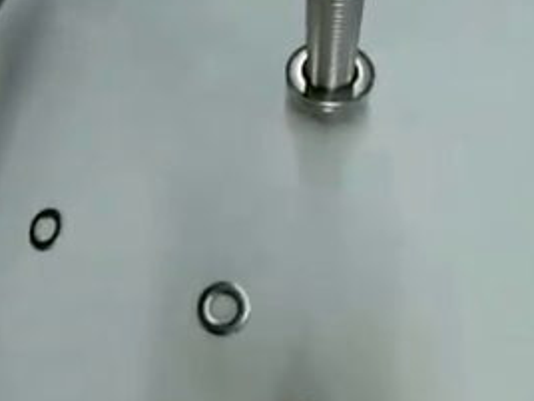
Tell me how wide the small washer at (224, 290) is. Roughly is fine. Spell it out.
Nineteen millimetres.
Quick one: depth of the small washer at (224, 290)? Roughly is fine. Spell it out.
One hundred fifty-four millimetres.
